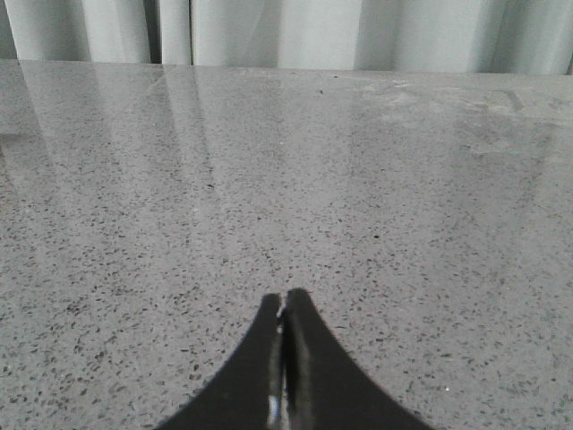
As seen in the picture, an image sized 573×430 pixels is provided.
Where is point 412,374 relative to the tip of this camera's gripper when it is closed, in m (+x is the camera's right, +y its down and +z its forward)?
(0.050, 0.038, 0.067)

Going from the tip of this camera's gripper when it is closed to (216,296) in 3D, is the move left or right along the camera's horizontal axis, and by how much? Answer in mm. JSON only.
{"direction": "left", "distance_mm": 37}

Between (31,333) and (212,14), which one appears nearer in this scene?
(31,333)

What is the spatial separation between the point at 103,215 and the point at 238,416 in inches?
9.75

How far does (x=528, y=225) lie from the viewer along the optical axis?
283 millimetres

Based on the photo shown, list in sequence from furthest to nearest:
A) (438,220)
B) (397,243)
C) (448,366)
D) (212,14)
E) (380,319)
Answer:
(212,14)
(438,220)
(397,243)
(380,319)
(448,366)

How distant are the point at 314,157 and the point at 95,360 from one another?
0.772ft

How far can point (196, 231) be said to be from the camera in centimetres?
27.0

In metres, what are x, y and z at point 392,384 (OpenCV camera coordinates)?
(0.044, 0.073, 0.179)

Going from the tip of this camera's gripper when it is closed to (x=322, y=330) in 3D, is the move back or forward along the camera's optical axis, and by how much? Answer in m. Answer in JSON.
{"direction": "back", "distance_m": 0.027}

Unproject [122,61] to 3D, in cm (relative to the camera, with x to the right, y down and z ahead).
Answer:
(-23.0, -20.4, 63.4)

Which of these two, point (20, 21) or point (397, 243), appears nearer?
point (397, 243)

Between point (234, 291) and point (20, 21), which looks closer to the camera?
point (234, 291)

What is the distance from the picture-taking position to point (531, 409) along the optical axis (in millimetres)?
170

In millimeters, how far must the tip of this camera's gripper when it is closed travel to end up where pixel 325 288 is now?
114

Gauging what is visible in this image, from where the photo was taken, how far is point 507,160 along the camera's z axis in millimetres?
367

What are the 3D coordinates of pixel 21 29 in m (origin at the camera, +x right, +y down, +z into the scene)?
(-0.369, -0.247, 0.626)

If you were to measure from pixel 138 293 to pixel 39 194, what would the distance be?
0.137 meters

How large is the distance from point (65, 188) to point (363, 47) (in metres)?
0.451

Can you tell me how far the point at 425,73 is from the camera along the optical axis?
614 mm

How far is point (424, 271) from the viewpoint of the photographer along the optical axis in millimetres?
240

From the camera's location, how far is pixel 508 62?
24.82 inches

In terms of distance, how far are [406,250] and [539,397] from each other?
100mm

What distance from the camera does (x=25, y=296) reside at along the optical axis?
0.220 meters

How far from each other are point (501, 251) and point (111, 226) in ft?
0.768

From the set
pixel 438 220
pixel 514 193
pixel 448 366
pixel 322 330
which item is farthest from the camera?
pixel 514 193

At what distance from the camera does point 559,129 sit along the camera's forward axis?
43.1 cm
